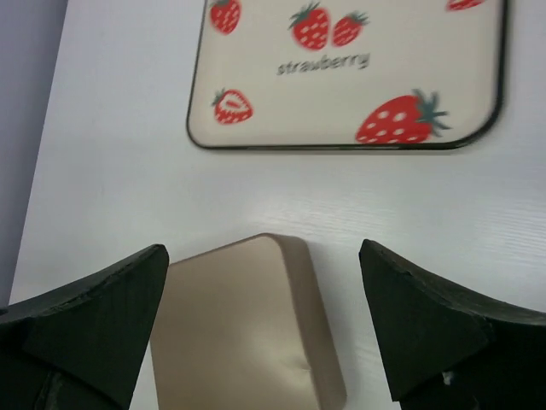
Q1. how far the surface at 91,248 from the surface at 380,131
Roughly is fine. Use a full sentence.
A1. A string stretched from the surface at 91,248 to the surface at 380,131 would measure 454 millimeters.

Q2. What is the depth value of the surface at 490,265? Roughly is fine. Use a full sentence.
A2. Looking through the camera, the surface at 490,265 is about 283 millimeters away.

Q3. Please report the distance between the lens and the surface at 91,248. Roughly is fine. Use a full sentence.
A3. Along the camera's viewing axis, the surface at 91,248 is 520 millimeters out.

Q4. Range to the surface at 448,120? Roughly is fine. Use a full sentence.
A4. The surface at 448,120 lies at roughly 311 millimeters from the camera.

Q5. The surface at 379,19 is how far from the camera? Roughly is fine. Use a full sentence.
A5. The surface at 379,19 appears at a camera distance of 355 millimeters.

Q6. What distance separates the surface at 380,131 from the camera? Roughly is fine. Use a full sentence.
A6. Along the camera's viewing axis, the surface at 380,131 is 339 millimeters out.

Q7. Work out how far the surface at 472,214 is from the camera's viewpoint. Roughly is fine. Use a full sentence.
A7. Looking through the camera, the surface at 472,214 is about 295 millimeters away.

Q8. How far into the scene is the surface at 471,249, counting from the camera? Roughly is fine. Use a full sentence.
A8. The surface at 471,249 sits 292 millimeters from the camera.

